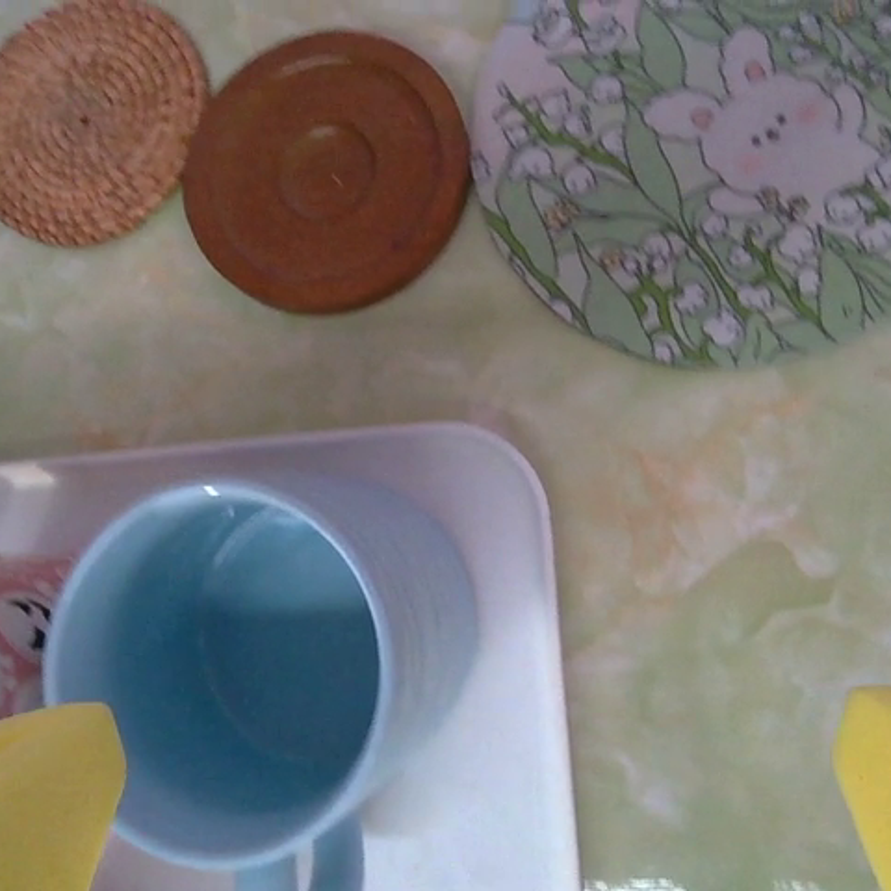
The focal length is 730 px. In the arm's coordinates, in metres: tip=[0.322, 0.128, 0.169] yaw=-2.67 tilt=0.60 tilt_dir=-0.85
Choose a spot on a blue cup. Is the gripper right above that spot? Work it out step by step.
Blue cup: at (245, 669)
Going straight down, the gripper lands at: (554, 621)
Offset right in the picture ≈ -0.107 m
Offset up in the picture ≈ -0.015 m
Picture right, in the arm's axes = (cos(yaw), sin(yaw)) = (cos(-2.67), sin(-2.67)) = (-0.891, -0.454)
Picture up, in the arm's axes = (-sin(yaw), cos(yaw)) = (0.454, -0.891)
Move = offset right × picture right + offset up × picture up = -0.107 × (-0.891, -0.454) + (-0.015) × (0.454, -0.891) = (0.089, 0.062) m
Target = tip + move = (0.322, 0.128) + (0.089, 0.062) = (0.411, 0.190) m
Distance to move = √(0.089² + 0.062²) = 0.108 m
Lined up (within 0.02 m)? 0.108 ≥ 0.02, so no
